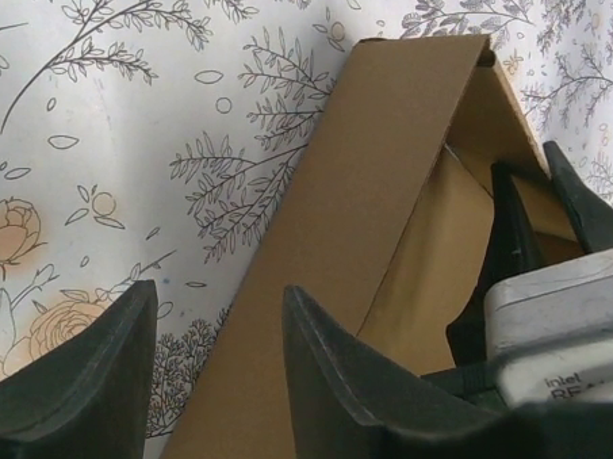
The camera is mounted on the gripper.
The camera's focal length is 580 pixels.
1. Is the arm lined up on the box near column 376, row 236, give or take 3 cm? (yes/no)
no
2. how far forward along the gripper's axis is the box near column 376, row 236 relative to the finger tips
The box near column 376, row 236 is 35 mm ahead.
